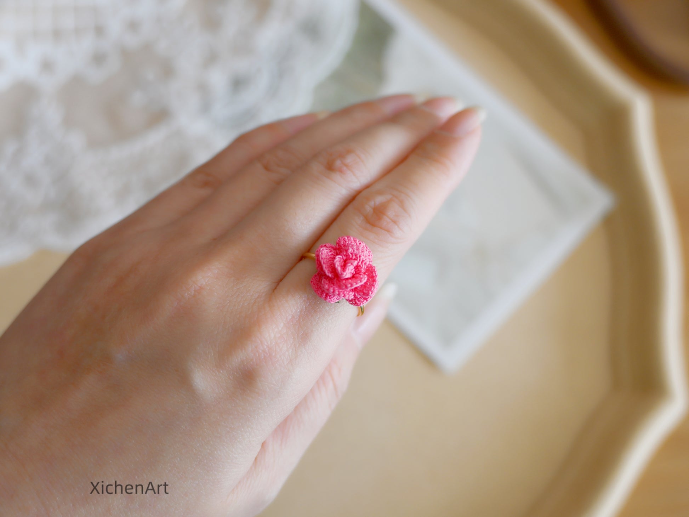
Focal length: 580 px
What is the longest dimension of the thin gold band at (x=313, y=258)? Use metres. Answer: 0.021
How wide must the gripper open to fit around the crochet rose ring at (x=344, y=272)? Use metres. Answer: 0.017
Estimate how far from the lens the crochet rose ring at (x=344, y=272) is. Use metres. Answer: 0.133
